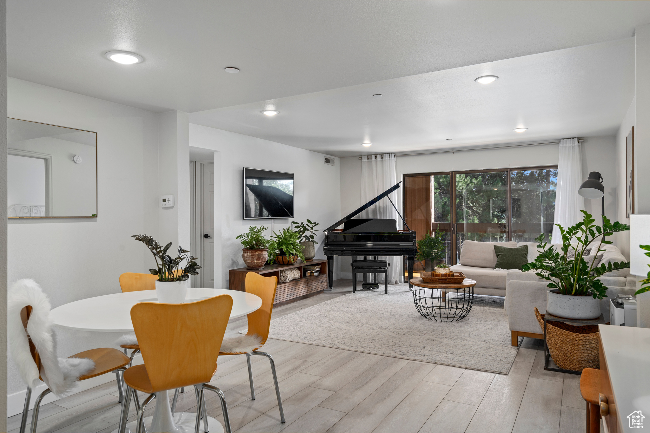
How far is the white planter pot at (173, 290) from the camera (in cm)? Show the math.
Opposite edges: (156, 291), (186, 291)
Physical size ≈ 16.5 cm
Apparent size = 186 - 156 = 30 px
Focal length ≈ 420 px
Depth = focal length * physical size / apparent size = 420 * 16.5 / 30 = 231.0 cm
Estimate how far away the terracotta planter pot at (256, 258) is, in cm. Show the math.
Opposite edges: (242, 258), (267, 258)
Physical size ≈ 32.9 cm
Apparent size = 267 - 242 = 25 px
Depth = focal length * physical size / apparent size = 420 * 32.9 / 25 = 552.7 cm
